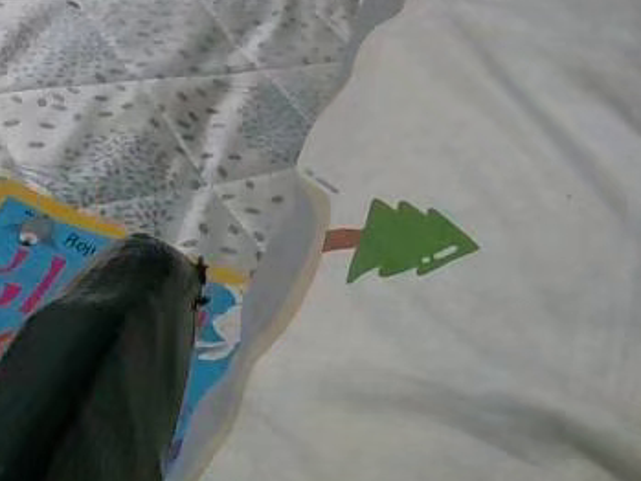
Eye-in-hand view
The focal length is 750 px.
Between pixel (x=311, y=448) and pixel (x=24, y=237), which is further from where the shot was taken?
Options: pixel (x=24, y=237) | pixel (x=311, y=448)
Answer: pixel (x=24, y=237)
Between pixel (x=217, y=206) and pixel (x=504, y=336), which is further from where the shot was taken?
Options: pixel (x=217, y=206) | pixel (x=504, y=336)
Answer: pixel (x=217, y=206)
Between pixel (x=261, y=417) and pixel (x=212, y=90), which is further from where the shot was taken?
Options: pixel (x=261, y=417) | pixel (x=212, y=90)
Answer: pixel (x=212, y=90)
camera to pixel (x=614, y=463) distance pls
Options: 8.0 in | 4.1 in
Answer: 8.0 in
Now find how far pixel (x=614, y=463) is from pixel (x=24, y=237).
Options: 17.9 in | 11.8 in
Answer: 11.8 in
